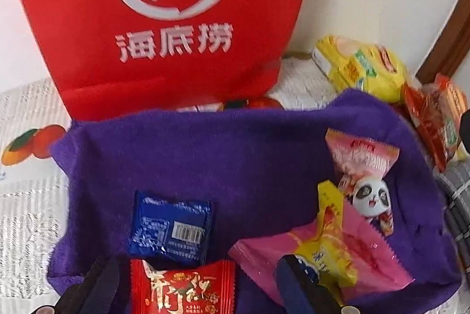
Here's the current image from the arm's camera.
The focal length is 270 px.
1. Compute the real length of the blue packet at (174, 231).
Around 5.8 centimeters.
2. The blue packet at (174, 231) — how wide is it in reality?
Around 4.1 centimeters.
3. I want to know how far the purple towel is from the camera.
Around 23.7 centimeters.
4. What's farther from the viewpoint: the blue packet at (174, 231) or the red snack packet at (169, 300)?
The blue packet.
